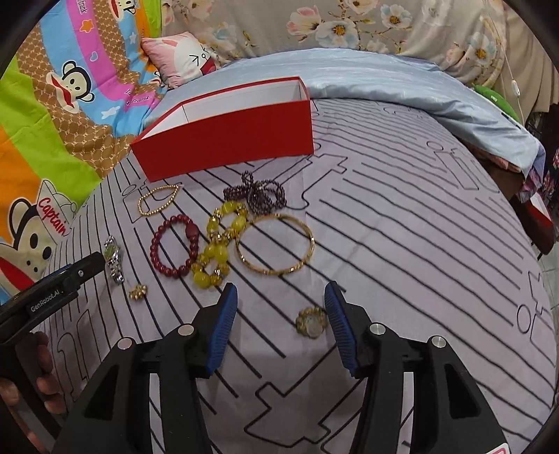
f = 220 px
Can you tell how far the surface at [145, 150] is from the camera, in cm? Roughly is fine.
22
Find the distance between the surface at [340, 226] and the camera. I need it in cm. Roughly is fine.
16
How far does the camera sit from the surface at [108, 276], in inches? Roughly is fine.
7
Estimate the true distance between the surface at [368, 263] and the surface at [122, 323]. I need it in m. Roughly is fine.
0.20
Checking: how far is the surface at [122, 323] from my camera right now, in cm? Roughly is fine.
13
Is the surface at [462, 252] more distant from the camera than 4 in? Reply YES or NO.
YES
